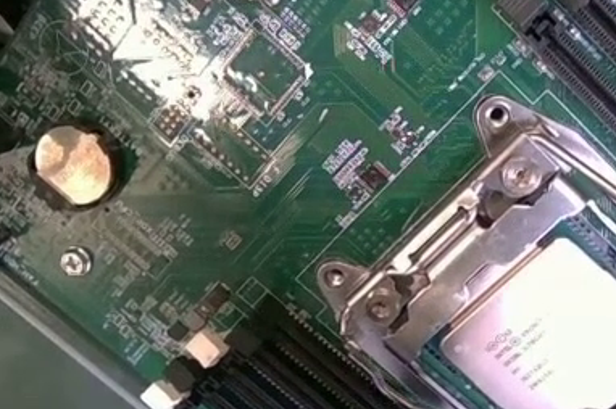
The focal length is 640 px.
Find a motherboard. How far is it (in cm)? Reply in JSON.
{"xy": [181, 63], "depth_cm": 14.9}
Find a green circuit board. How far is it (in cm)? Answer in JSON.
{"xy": [341, 47], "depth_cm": 14.4}
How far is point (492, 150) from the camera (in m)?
0.15
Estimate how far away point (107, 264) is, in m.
0.17
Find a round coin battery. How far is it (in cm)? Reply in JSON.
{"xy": [73, 165], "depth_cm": 15.6}
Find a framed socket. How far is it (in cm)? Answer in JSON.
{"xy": [566, 335], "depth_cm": 15.3}
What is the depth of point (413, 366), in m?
0.16
